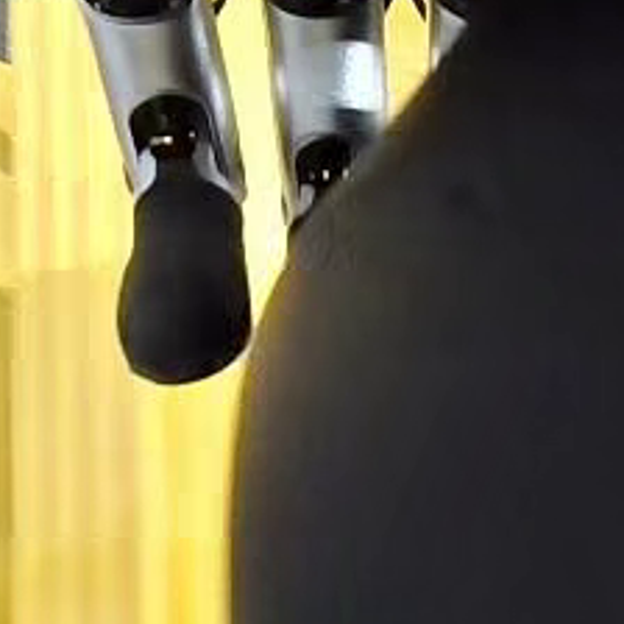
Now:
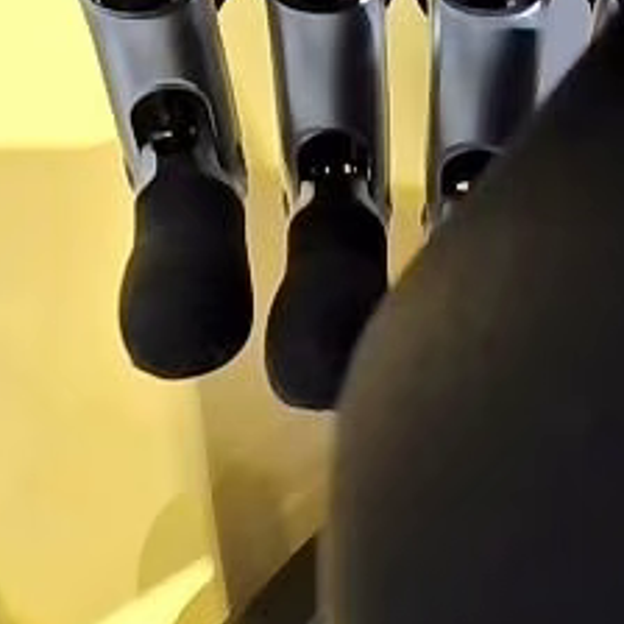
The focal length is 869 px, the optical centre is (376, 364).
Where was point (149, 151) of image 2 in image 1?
on the gripper
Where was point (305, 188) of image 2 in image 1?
on the gripper
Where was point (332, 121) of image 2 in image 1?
on the gripper
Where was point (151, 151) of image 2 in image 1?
on the gripper
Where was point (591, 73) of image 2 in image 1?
on the gripper
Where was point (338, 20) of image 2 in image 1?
on the gripper
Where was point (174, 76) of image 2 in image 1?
on the gripper
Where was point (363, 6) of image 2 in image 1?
on the gripper
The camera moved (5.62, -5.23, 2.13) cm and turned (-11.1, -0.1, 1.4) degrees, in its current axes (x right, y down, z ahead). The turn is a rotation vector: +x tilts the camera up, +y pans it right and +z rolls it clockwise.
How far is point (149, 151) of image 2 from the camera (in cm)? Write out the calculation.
In image 1: it moves with the camera, so can't triangulate
Estimated depth: about 12.5 cm
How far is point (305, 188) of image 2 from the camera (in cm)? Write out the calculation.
In image 1: it moves with the camera, so can't triangulate
Estimated depth: about 13.6 cm
